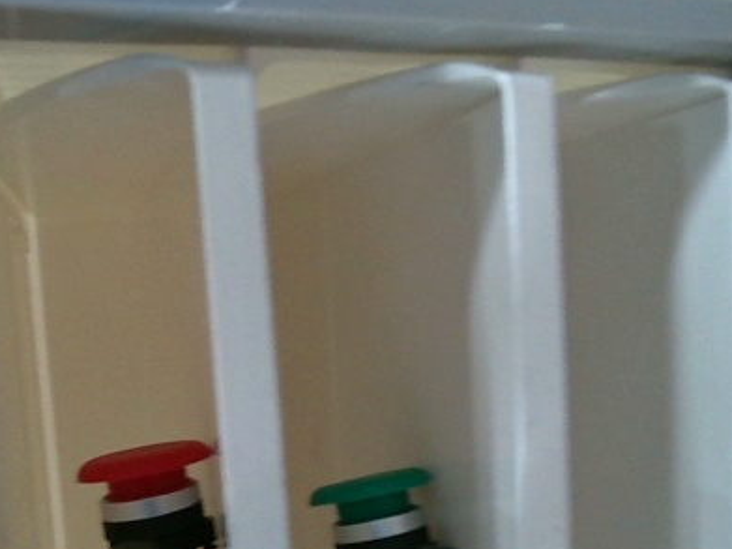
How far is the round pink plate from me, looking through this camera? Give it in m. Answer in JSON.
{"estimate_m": null}
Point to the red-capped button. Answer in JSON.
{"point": [150, 476]}
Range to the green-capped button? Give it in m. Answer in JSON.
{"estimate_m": 0.22}
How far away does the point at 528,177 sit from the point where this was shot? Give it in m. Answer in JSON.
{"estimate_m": 0.17}
